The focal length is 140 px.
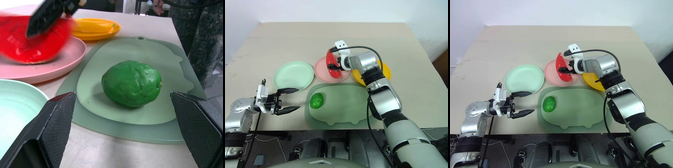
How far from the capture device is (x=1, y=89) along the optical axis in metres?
0.178

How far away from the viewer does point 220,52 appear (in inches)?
26.95

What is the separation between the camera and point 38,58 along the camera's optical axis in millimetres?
250

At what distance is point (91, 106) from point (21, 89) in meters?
0.090

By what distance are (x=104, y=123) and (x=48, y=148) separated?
9.7 cm

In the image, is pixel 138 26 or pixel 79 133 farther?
pixel 138 26

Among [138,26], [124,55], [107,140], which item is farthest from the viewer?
[138,26]

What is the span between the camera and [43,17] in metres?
0.209

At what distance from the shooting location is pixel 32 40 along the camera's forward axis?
0.239 metres

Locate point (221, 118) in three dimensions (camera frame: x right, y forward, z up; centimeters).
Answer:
(5.1, 6.3, -1.6)

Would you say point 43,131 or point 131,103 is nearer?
point 43,131

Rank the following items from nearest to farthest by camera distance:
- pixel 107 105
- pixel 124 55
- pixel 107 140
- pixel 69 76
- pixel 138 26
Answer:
pixel 107 140
pixel 107 105
pixel 69 76
pixel 124 55
pixel 138 26

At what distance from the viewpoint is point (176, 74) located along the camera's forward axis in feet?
0.802

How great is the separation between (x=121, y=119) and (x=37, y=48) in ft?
0.643

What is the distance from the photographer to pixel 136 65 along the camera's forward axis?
0.498 ft

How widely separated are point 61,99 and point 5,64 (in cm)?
23.4

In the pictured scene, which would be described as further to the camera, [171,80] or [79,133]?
[171,80]

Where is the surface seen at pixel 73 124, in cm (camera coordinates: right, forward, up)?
(-4.3, 15.6, -4.6)

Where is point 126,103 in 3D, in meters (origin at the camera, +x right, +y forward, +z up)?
(0.017, 0.154, -0.021)

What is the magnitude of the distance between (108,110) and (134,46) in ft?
0.736

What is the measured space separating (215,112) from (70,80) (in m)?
0.191

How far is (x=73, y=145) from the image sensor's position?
5.40 inches

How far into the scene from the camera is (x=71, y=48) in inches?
12.26
